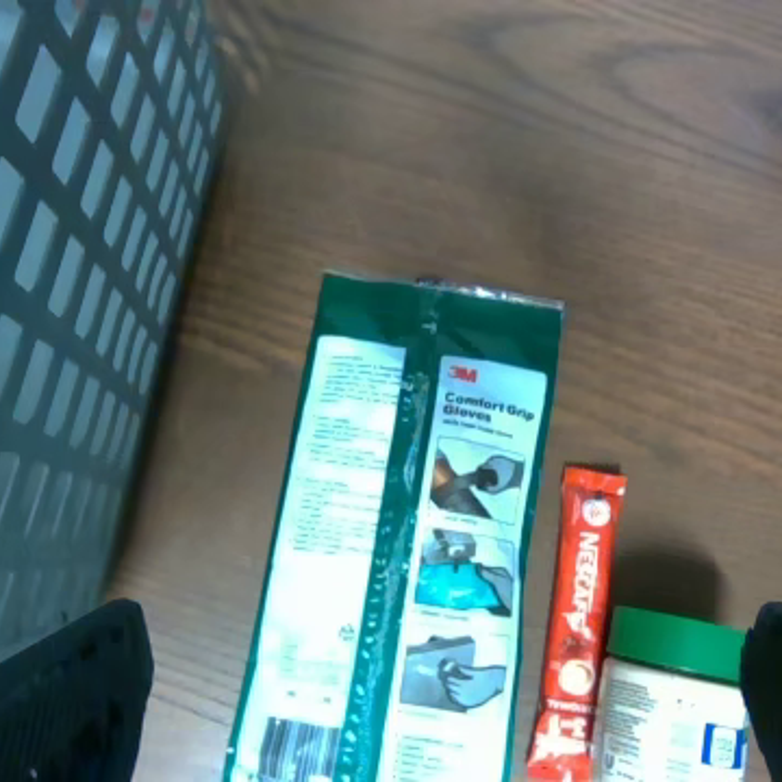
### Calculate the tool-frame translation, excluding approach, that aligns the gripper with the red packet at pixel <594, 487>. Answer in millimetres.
82 mm to the right, 142 mm down

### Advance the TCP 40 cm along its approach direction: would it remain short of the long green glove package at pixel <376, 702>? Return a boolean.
false

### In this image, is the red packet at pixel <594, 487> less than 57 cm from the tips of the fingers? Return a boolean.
true

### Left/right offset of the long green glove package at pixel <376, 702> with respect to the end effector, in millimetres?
31 mm to the left

